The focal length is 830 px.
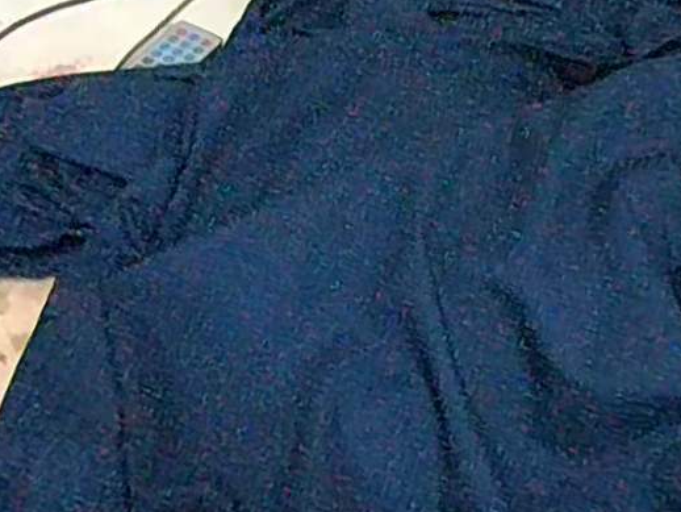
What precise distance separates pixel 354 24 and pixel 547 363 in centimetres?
28.5

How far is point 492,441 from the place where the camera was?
16.44 inches

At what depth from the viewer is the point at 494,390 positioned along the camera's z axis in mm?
427

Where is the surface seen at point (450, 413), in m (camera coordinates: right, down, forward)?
(0.054, 0.077, 0.421)

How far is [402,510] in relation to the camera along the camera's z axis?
0.399 metres

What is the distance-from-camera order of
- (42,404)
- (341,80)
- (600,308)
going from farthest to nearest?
(341,80) > (600,308) > (42,404)

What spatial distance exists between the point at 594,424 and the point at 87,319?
0.258 m

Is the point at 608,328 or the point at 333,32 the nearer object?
the point at 608,328

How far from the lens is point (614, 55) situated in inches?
21.51

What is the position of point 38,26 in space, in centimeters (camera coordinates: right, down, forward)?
(-22.1, -16.8, 59.9)

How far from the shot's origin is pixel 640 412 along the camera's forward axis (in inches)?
16.58

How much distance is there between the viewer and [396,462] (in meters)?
0.408

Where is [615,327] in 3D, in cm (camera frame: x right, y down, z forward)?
(14.4, 3.6, 44.0)

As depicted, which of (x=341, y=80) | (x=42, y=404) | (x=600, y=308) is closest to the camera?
(x=42, y=404)

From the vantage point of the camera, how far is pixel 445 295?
1.460 ft

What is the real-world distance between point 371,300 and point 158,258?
0.376ft

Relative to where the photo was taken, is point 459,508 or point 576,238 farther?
point 576,238

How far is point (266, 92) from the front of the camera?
0.502 metres

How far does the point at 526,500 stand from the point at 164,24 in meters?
0.421

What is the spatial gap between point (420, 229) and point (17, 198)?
0.238 meters

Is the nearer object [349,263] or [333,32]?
[349,263]

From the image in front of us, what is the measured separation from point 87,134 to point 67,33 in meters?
0.150

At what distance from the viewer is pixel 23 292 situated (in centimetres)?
47.3
